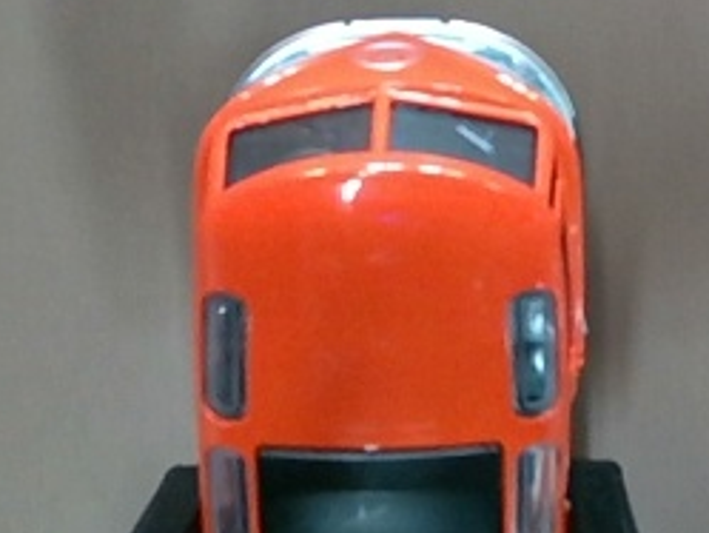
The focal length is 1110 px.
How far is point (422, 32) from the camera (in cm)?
15.1
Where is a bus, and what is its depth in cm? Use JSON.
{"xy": [388, 163], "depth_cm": 11.8}
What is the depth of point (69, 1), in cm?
16.1
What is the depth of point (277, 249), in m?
0.118
